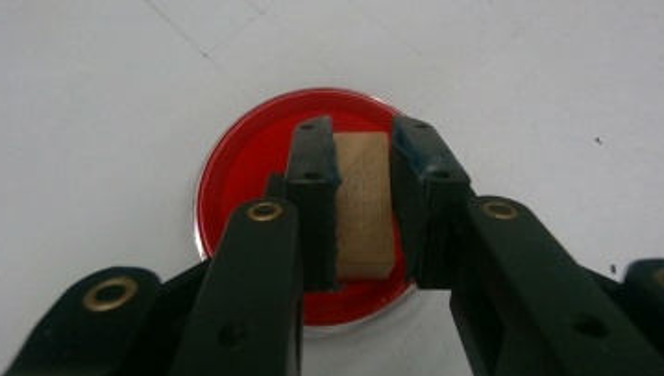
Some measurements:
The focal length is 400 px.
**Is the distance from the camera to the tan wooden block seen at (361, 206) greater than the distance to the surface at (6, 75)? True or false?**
false

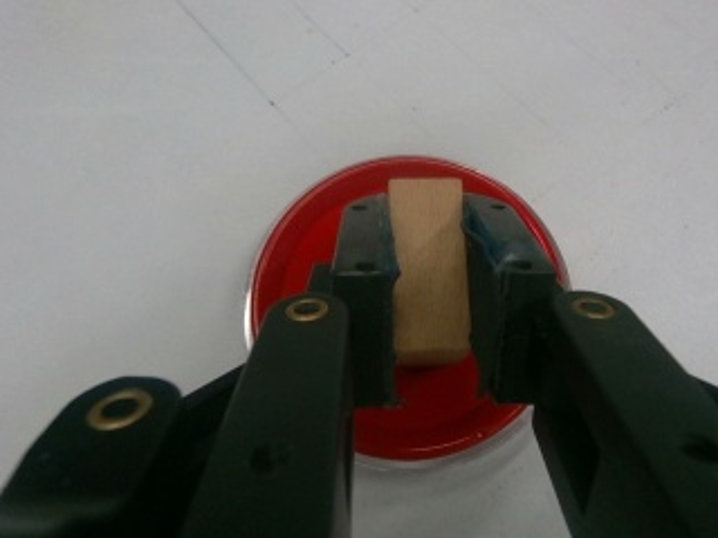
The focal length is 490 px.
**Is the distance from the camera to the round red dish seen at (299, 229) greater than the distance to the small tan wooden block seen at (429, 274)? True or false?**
true

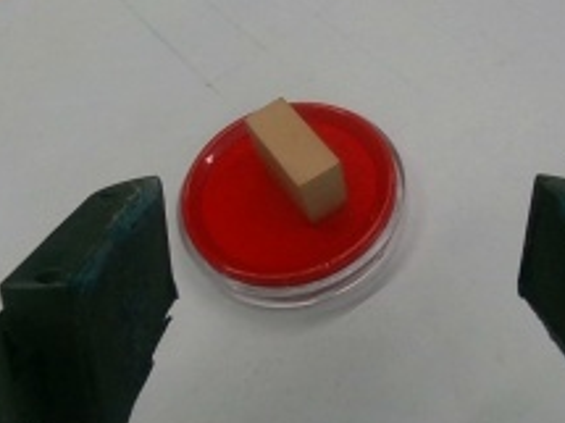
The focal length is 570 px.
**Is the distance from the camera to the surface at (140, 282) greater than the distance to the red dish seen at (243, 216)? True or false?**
false

